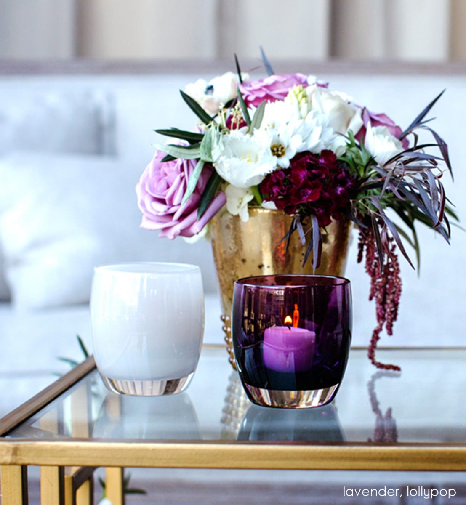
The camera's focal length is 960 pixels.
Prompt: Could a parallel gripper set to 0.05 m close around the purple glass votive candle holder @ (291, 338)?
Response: No.

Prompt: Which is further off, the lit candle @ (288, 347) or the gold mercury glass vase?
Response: gold mercury glass vase

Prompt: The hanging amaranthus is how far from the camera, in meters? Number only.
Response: 0.763

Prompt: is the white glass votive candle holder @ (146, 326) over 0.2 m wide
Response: No.

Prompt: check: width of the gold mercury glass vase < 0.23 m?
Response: Yes.

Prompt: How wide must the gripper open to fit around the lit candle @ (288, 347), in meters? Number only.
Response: 0.040

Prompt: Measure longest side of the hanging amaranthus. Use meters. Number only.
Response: 0.114

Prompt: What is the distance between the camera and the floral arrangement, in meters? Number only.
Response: 0.733

